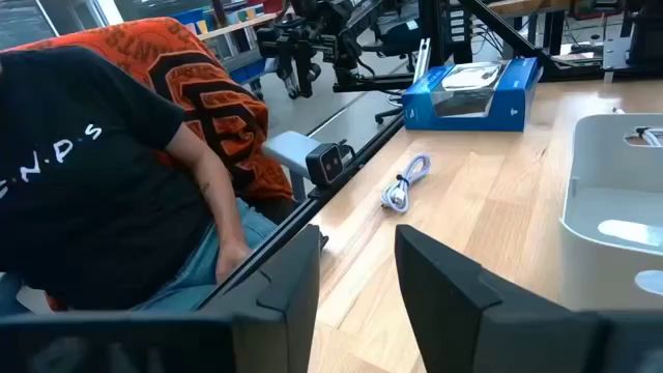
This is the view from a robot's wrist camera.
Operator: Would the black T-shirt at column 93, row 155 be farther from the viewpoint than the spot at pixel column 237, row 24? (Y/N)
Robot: N
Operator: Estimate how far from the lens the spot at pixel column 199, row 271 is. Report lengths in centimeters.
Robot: Roughly 54.5cm from the viewpoint.
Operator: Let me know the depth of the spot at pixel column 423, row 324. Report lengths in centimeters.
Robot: 8.5cm.
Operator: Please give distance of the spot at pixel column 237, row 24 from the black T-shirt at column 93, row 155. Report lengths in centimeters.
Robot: Just about 259.4cm.
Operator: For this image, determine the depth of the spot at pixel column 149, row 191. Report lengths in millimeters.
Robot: It's roughly 527mm from the lens.
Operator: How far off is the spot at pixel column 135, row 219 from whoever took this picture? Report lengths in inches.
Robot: That's 20.0in.
